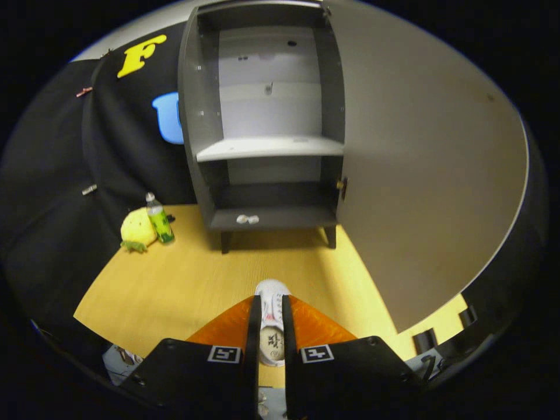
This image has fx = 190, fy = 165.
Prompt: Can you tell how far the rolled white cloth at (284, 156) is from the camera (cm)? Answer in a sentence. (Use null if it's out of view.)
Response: null

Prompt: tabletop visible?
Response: Yes

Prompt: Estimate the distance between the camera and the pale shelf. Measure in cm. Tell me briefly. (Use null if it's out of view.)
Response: Estimated at 41 cm.

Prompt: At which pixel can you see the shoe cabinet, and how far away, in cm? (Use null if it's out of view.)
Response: (269, 122), 59 cm

